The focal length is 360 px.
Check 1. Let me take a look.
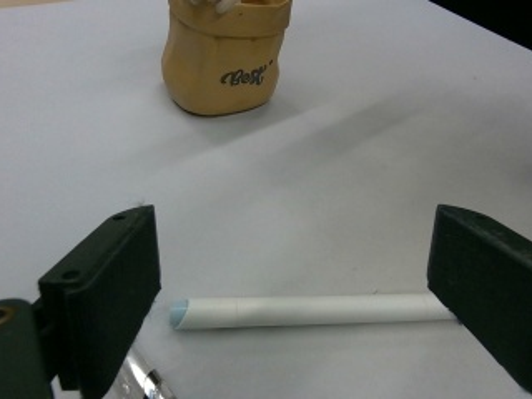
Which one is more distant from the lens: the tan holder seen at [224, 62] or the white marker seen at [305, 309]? The tan holder
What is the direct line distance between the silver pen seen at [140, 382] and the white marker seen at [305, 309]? 2.9 inches
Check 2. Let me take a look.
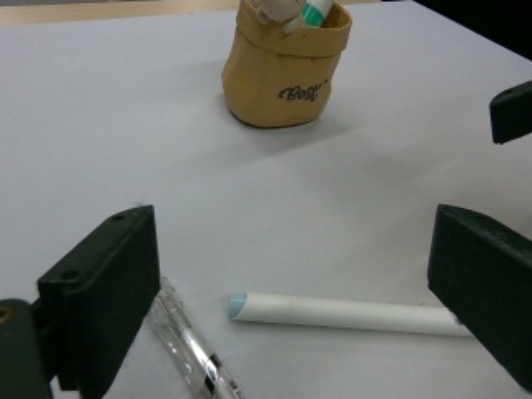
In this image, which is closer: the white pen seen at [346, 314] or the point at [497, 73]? The white pen seen at [346, 314]
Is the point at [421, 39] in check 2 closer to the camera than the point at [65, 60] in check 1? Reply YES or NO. NO
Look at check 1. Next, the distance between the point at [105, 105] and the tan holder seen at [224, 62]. 3.6 inches
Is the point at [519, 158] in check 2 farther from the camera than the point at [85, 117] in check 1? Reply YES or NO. YES
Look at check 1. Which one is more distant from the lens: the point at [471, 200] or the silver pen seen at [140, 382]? The point at [471, 200]
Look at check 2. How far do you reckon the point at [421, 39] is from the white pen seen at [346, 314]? 17.7 inches
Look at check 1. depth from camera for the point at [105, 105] 9.8 inches
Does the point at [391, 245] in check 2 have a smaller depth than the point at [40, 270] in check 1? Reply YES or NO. NO
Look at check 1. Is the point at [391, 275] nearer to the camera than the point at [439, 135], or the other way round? The point at [391, 275]
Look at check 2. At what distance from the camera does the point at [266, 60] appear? 9.2 inches
